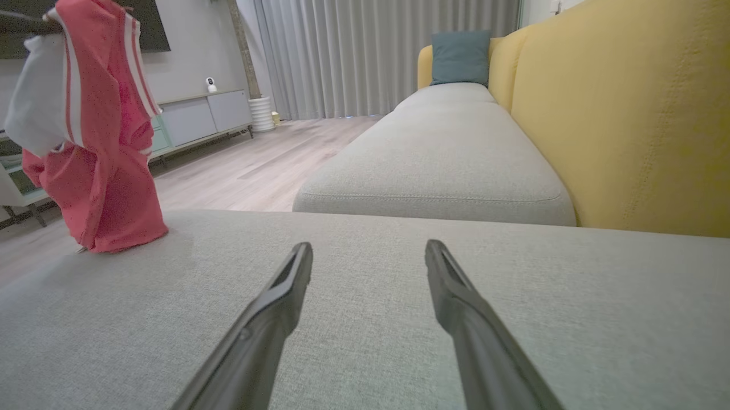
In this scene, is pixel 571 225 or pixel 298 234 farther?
pixel 571 225

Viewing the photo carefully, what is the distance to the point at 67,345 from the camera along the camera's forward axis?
0.752ft

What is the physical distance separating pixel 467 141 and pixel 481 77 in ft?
6.554

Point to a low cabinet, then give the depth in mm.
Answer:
(206,116), 2466 mm

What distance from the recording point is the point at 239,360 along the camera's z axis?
63 mm

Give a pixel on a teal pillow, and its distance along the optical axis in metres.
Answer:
[459, 56], 2.270 metres

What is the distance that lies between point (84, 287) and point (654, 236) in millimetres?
631

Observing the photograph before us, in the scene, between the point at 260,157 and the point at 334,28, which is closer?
the point at 260,157

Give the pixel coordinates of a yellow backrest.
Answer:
[627, 114]

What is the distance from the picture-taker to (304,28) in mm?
3382

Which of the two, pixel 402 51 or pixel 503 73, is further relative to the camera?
pixel 402 51

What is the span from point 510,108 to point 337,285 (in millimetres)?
1437

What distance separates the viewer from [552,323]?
19.4 cm

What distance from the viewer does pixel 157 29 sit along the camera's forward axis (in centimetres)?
222.8

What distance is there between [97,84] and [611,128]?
0.676 metres

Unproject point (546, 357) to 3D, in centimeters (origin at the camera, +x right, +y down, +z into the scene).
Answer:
(11.3, 8.1, 17.2)

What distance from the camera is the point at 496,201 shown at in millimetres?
489

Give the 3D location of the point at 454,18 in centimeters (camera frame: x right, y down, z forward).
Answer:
(95.0, -224.4, 293.6)

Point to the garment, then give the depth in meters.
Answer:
[103,148], 0.306 meters

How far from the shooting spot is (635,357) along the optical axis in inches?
6.51

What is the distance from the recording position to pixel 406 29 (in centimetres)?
310.5
